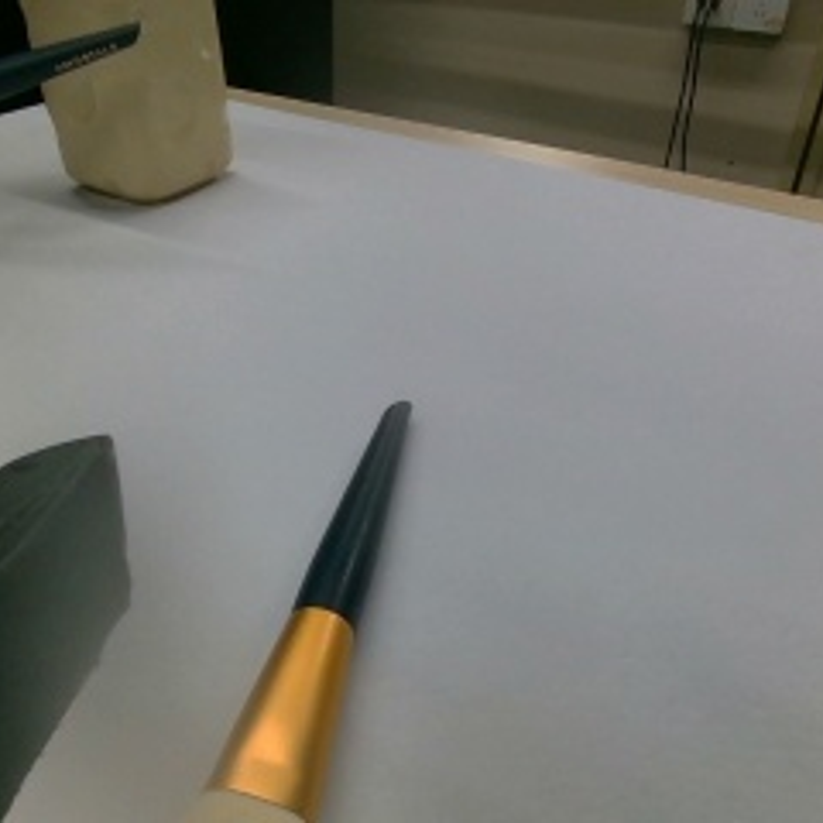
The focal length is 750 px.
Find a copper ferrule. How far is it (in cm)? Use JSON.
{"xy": [279, 745], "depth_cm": 15.2}
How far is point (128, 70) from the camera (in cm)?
38.3
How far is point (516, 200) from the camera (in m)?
0.434
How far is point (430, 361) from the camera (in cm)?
29.5
